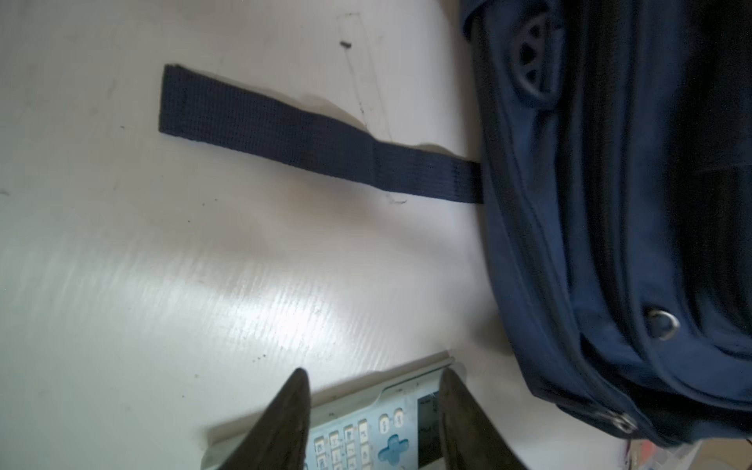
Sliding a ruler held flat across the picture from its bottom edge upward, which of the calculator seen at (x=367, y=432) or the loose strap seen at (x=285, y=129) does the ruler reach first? The calculator.
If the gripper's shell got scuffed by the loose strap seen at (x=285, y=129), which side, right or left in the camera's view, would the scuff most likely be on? Left.
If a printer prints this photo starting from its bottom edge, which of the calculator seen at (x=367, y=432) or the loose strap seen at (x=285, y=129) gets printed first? The calculator.
